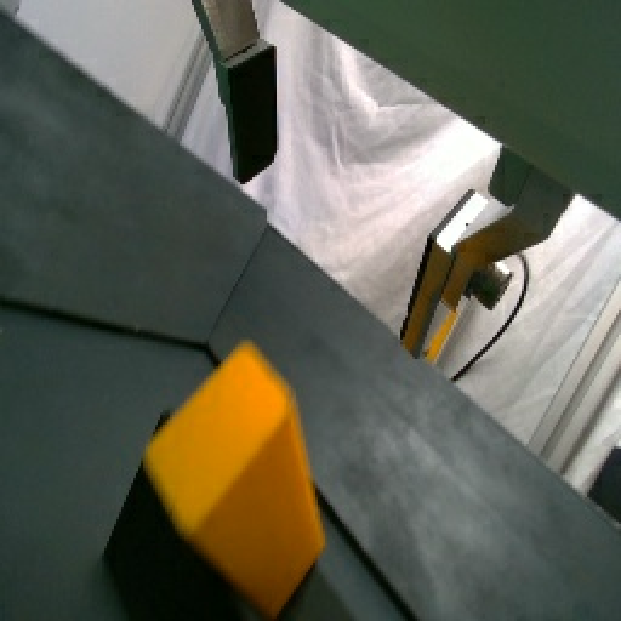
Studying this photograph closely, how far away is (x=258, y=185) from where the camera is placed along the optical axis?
83.4 cm

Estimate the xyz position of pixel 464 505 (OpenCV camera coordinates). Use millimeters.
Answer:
(165, 148, 386)

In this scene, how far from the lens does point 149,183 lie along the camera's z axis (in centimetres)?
46.0

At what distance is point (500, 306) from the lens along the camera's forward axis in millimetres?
558

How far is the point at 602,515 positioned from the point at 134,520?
43.6 cm

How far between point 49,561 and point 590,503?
471 millimetres

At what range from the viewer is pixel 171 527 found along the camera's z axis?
18.9 cm

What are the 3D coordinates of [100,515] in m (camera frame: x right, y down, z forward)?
(-0.125, 0.094, 0.232)

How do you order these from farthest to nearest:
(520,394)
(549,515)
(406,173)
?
(406,173) → (520,394) → (549,515)

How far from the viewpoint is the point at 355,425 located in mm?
438

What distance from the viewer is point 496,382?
0.537m

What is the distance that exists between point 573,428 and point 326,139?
0.566m

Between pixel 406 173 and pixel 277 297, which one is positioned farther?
pixel 406 173

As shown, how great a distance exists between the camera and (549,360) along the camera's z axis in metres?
0.507

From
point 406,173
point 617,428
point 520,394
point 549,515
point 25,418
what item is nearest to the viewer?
point 25,418

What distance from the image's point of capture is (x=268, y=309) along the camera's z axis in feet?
1.783

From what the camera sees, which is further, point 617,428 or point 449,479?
point 617,428

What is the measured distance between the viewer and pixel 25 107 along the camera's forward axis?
1.159ft

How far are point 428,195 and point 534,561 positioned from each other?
43.0 cm

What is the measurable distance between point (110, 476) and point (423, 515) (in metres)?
0.290

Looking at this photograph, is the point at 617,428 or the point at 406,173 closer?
the point at 617,428

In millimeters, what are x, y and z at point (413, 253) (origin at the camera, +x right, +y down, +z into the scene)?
(181, -73, 623)

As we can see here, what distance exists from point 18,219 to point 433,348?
50.2 centimetres
